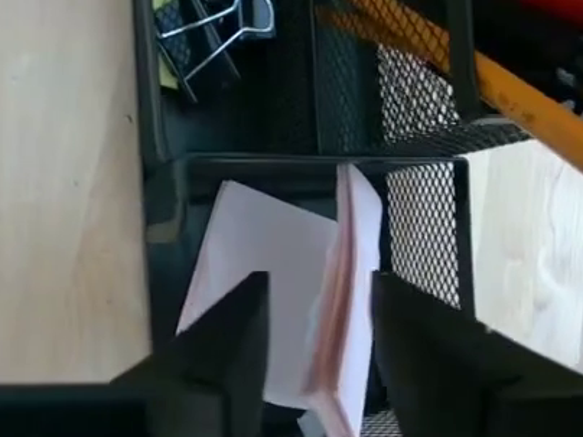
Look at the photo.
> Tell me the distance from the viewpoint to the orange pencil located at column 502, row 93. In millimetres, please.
Around 99 mm.
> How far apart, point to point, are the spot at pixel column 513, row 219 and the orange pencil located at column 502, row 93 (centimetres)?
About 16.7 cm.
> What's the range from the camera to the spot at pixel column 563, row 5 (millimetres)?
Approximately 98 mm.
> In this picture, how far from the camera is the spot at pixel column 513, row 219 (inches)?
Close to 9.7 in.
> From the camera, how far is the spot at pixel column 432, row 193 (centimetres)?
Close to 21.0 cm.
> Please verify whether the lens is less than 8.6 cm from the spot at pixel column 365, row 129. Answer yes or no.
no
